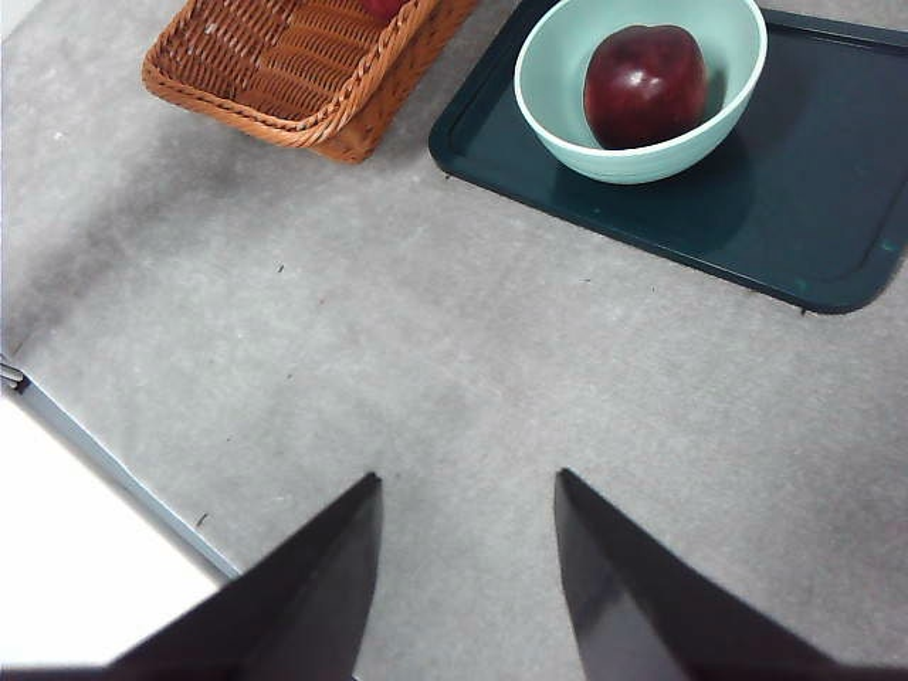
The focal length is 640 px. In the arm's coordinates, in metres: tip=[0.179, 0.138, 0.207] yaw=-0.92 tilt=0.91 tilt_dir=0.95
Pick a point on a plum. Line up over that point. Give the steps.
Plum: at (646, 84)
Where the gripper would land: (615, 599)
Offset right in the image: about 0.048 m
Offset up in the image: about 0.228 m
Image right, in the arm's axes = (cos(yaw), sin(yaw)) = (cos(-0.92), sin(-0.92)) = (0.606, -0.796)
Image up, in the arm's axes = (-sin(yaw), cos(yaw)) = (0.796, 0.606)
Move = offset right * image right + offset up * image up = 0.048 * (0.606, -0.796) + 0.228 * (0.796, 0.606) = (0.211, 0.100) m
Target = tip + move = (0.179, 0.138) + (0.211, 0.100) = (0.390, 0.238) m
Distance to move = sqrt(0.211^2 + 0.100^2) = 0.233 m
Lined up before moving (within 0.02 m)? 0.233 >= 0.02, so no
